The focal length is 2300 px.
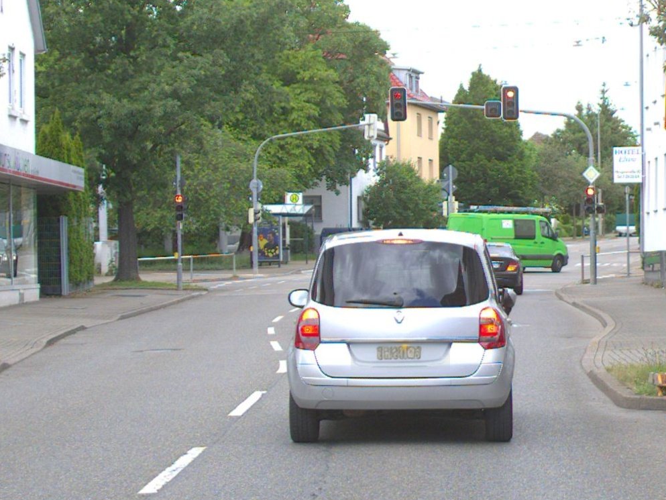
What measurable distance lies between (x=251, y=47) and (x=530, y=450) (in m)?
58.1

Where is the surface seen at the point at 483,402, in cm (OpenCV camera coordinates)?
(106, 106, 1606)

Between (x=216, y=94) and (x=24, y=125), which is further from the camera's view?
(x=216, y=94)

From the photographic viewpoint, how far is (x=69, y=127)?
62586mm

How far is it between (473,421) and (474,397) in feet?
2.73

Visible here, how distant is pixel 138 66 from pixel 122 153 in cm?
285

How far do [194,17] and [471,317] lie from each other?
5924 centimetres

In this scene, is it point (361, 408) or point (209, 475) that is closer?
point (209, 475)

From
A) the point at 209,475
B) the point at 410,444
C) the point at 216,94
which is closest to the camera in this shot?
the point at 209,475

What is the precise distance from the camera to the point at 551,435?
59.0ft

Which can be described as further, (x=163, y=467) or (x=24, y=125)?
(x=24, y=125)

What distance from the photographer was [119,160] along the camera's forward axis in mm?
73275

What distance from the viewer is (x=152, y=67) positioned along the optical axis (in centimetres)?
7268

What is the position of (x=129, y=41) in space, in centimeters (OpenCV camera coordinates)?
(-642, -650, 7288)

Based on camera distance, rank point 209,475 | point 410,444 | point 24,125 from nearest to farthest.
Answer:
point 209,475 → point 410,444 → point 24,125

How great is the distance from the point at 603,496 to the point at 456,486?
3.37 ft

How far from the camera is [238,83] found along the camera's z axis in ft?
239

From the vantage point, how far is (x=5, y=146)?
48.0 meters

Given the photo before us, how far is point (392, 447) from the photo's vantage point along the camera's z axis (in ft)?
55.0

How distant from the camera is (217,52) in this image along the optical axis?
77996 mm

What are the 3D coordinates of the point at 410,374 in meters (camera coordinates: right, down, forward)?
(0.54, 0.86, 16.03)

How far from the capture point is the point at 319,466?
1541 centimetres

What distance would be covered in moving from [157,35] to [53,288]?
21.5 meters
